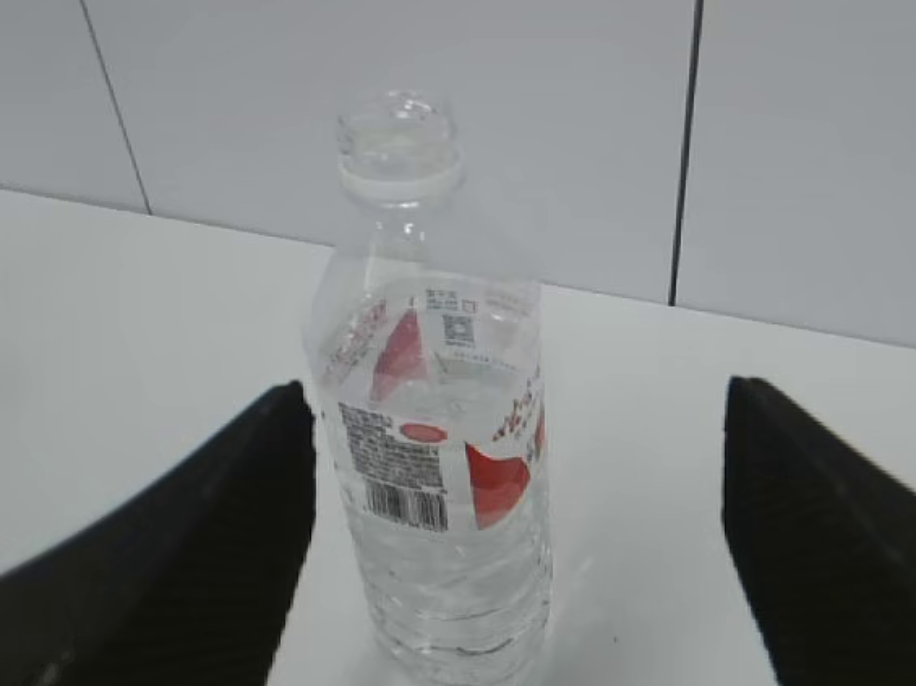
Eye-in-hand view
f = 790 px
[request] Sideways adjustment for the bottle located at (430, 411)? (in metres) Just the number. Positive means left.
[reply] +0.021
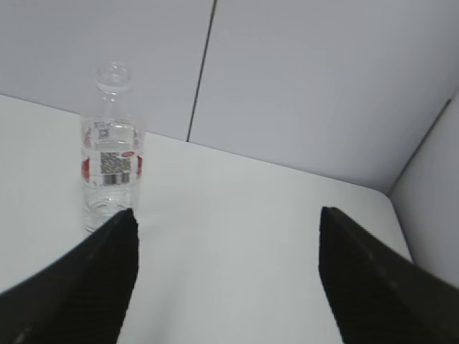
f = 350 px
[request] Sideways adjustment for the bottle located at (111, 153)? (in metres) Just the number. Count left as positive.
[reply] +0.108
